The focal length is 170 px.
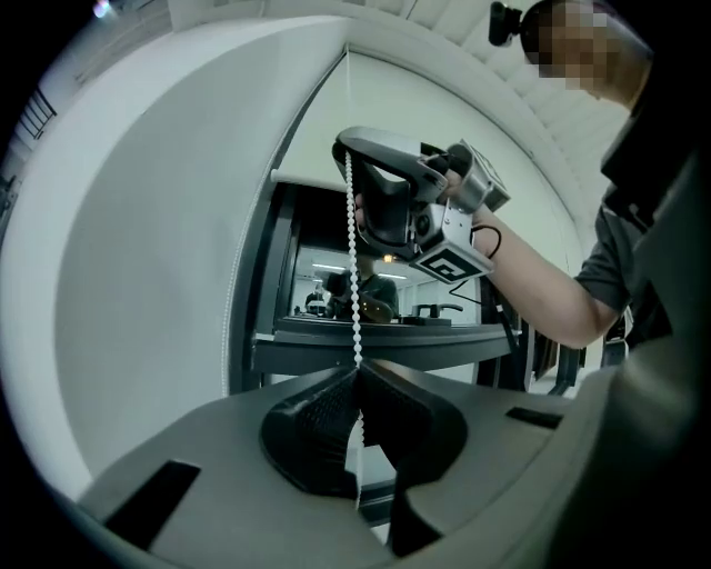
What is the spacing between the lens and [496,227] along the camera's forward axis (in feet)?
0.410

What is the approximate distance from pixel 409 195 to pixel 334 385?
0.168 meters

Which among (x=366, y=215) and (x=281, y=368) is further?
(x=281, y=368)

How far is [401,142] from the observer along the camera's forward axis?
11.5cm

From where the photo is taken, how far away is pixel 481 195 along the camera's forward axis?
105 millimetres

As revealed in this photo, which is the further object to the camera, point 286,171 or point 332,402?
point 286,171

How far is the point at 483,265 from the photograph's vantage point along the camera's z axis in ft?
0.373

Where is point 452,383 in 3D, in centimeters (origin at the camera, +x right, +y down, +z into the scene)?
(4.4, 4.6, 6.3)

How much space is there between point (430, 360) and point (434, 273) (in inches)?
11.72

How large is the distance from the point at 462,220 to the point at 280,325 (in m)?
0.318

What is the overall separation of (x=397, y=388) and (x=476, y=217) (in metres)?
0.148

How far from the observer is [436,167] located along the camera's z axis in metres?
0.120

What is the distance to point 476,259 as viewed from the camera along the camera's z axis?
114 mm

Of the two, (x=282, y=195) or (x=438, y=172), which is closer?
(x=438, y=172)

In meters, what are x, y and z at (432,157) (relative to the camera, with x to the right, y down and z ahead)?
(0.066, -0.107, 0.116)

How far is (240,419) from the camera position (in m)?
0.039

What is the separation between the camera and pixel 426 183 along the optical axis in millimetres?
131

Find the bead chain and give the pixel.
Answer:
(353, 268)
